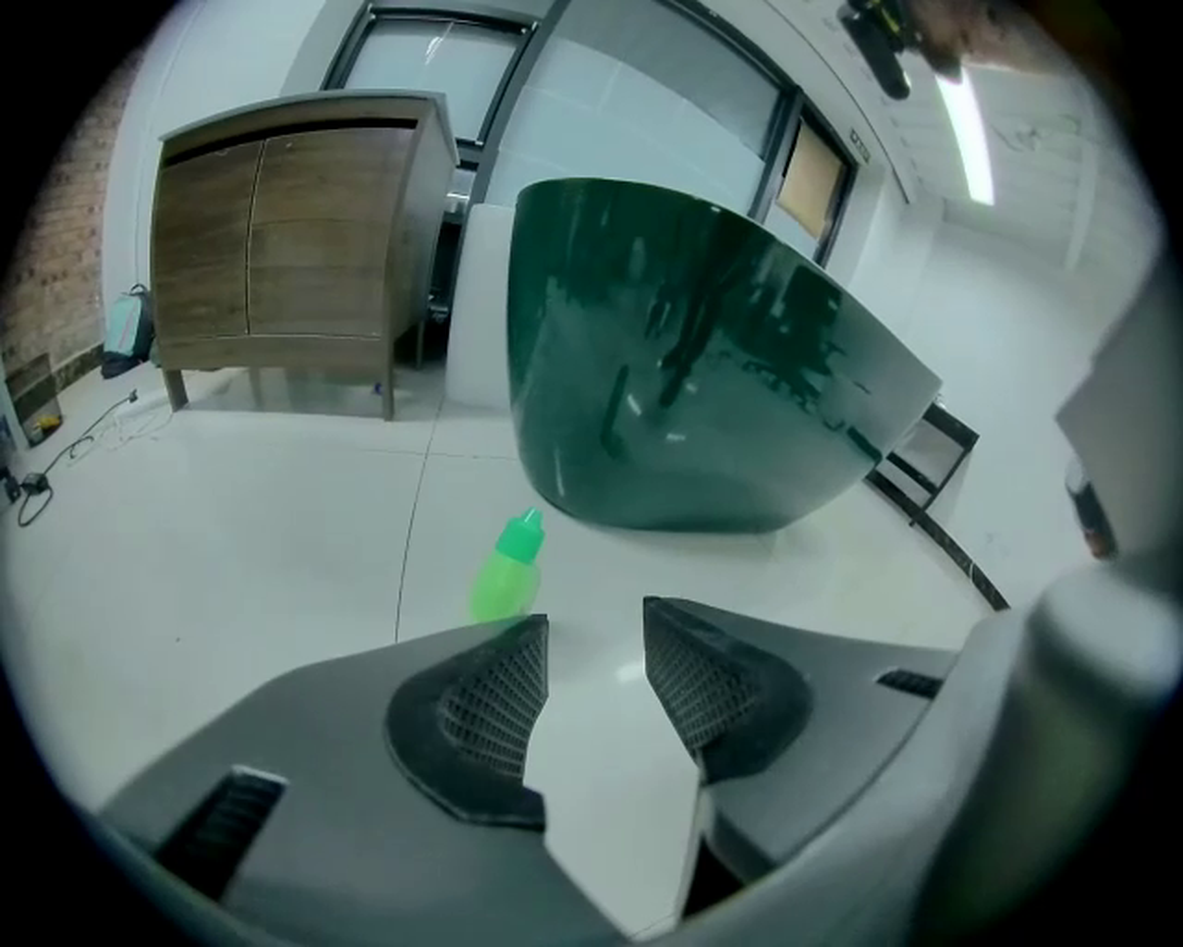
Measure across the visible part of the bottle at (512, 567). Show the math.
Real span ~ 3.9 cm
Endpoints: (488, 558), (539, 577)
Span in the image = sqrt((539 - 488)**2 + (577 - 558)**2) = 54 px
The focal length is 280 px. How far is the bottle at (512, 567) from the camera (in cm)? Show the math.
Depth = focal length * real span / span in the image = 280 * 3.9 / 54 = 20.2 cm
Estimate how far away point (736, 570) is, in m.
0.55
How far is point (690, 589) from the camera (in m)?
0.47
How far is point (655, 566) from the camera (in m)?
0.50
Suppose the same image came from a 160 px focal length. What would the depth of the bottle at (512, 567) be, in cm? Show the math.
Depth = focal length * real span / span in the image = 160 * 3.9 / 54 = 11.6 cm
